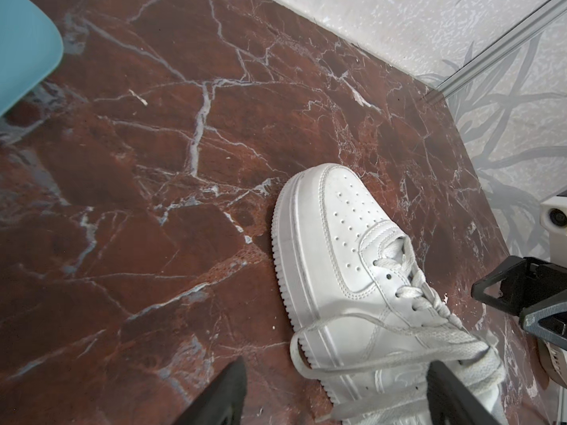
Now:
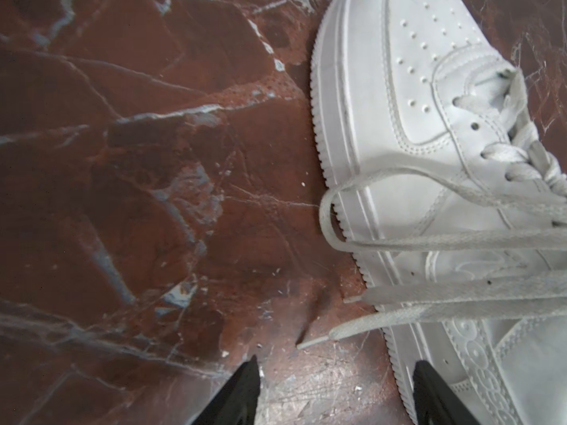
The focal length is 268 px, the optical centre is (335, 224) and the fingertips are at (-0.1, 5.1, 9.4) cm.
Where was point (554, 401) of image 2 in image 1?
out of view
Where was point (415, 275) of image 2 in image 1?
[369, 388]
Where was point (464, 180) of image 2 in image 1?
[389, 313]
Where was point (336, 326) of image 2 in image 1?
out of view
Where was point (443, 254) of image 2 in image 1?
[385, 371]
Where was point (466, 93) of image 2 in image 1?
[380, 257]
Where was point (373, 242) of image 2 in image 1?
[335, 368]
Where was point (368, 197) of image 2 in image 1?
[327, 332]
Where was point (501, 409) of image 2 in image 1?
out of view
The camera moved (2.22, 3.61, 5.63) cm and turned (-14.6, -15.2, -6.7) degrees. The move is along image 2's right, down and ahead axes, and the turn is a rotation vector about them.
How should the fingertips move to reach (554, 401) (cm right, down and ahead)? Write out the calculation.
Same point in image 1: out of view, so can't triangulate
Depth by eye ≈ 9.9 cm
Right of the camera ≈ 8.1 cm
Down from the camera ≈ 6.2 cm
Offset = (right, down, depth) − fingertips = (8.1, 6.2, 9.9) − (-0.1, 5.1, 9.4) = (8.2, 1.1, 0.5) cm
Is that point where the fingertips would close? no
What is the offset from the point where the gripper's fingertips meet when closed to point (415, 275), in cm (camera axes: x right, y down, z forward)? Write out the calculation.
Same point in image 1: (369, 388)
Lens distortion: small, but non-square pixels can throw off triangulation
Depth by eye ≈ 12.7 cm
Right of the camera = (x − centre x) × depth / focal length = (415 − 335) × 12.7 / 268 = 3.8 cm
Down from the camera = (y − centre y) × depth / focal length = (275 − 224) × 12.7 / 268 = 2.4 cm
Offset = (right, down, depth) − fingertips = (3.8, 2.4, 12.7) − (-0.1, 5.1, 9.4) = (3.9, -2.7, 3.3) cm
Is that point where the fingertips would close? no
